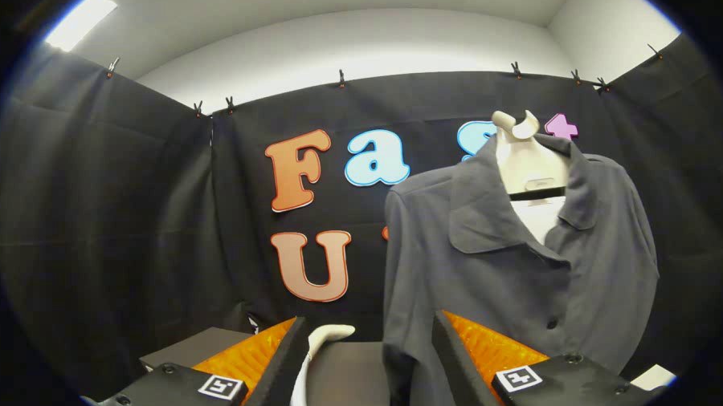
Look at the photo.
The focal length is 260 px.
* **the soft grey shirt at (x=489, y=266) distance from point (x=255, y=348):** 0.277m
* **camera-to-point (x=255, y=348) distance:** 0.092m
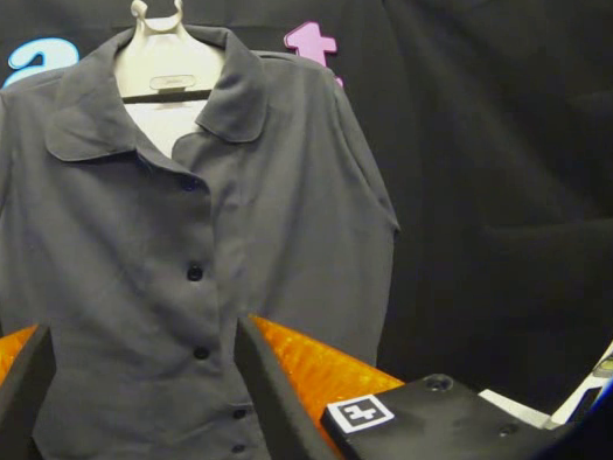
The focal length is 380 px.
* **the pale mannequin torso at (x=168, y=71) distance from the dark grey button-up shirt at (x=182, y=241):** 0.219m
* **camera-to-point (x=366, y=306) distance:** 0.440m
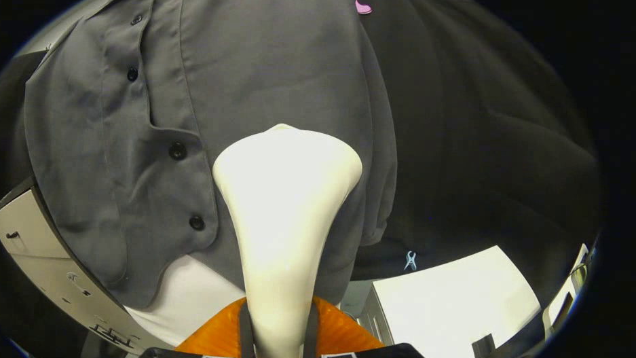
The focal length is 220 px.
* **the grey shirt at (x=259, y=77) distance from the cream garment steamer at (x=283, y=227):** 0.146m
* **camera-to-button placket at (x=164, y=125) distance:** 0.160m
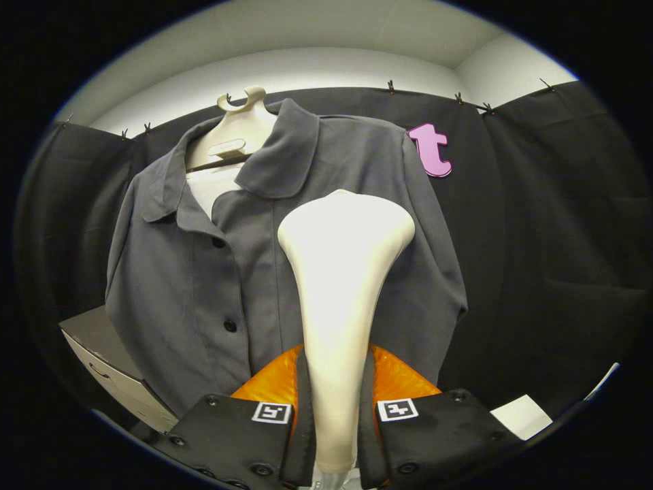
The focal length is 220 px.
* **the dark grey shirt at (x=247, y=272) distance from the cream garment steamer at (x=339, y=286):** 0.108m
* **camera-to-point (x=232, y=350) distance:** 0.182m
